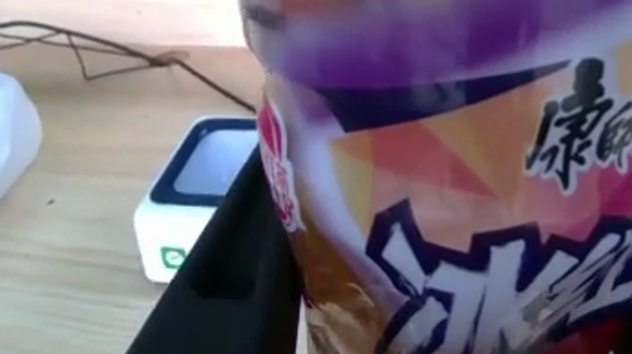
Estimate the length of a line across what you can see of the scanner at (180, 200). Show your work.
True size ≈ 12.0 cm
Opposite edges: (142, 262), (234, 117)
Size in pixels = √((234 − 142)² + (262 − 117)²) = 172 px
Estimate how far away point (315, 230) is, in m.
0.080
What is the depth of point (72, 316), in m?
0.368
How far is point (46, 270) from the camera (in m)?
0.402
